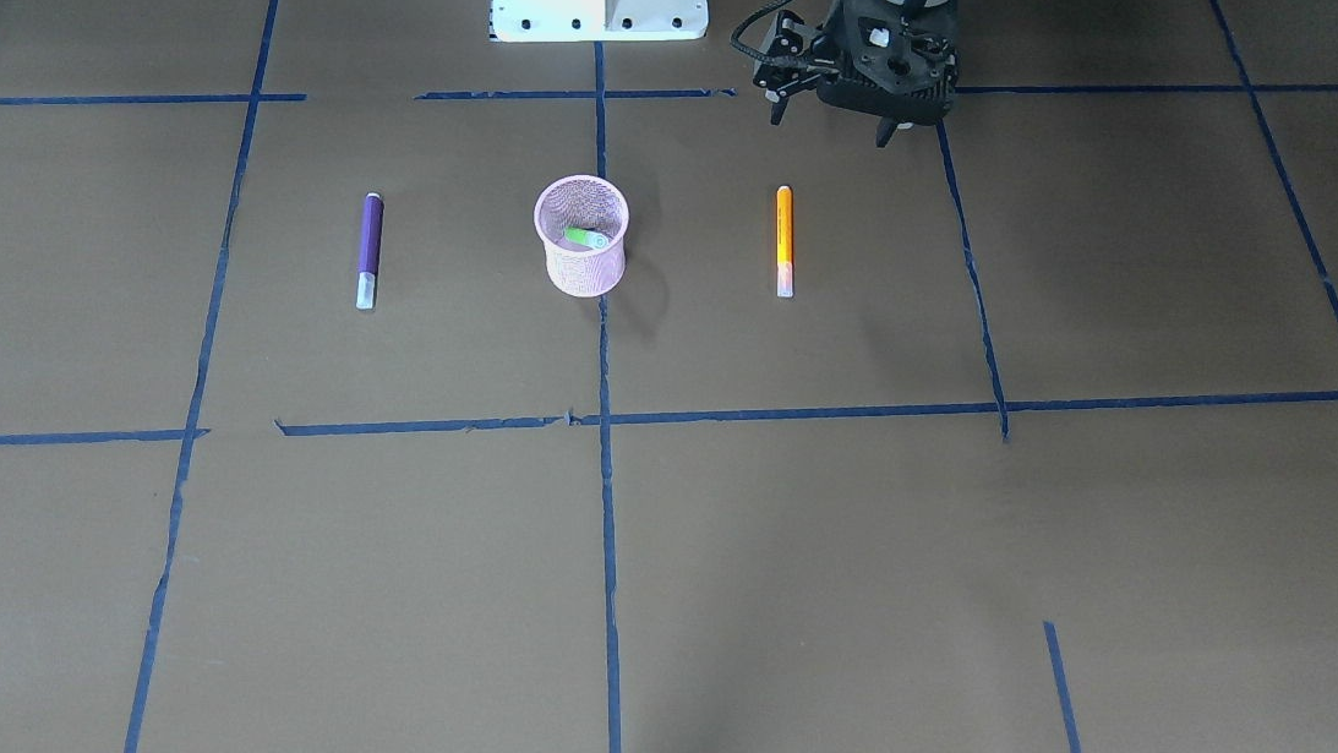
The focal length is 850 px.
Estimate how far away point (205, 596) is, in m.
0.752
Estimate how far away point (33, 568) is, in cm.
75.5
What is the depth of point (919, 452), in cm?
83.5
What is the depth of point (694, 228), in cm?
92.7
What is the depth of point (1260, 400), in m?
0.875
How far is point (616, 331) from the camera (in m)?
0.874
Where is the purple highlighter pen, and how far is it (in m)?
(371, 243), 0.893 m
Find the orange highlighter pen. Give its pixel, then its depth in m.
(784, 200), 0.936 m
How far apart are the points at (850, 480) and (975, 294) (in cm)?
25.7
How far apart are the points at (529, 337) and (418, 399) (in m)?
0.125
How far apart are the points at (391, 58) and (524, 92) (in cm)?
16.9
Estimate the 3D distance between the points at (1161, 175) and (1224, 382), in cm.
25.5
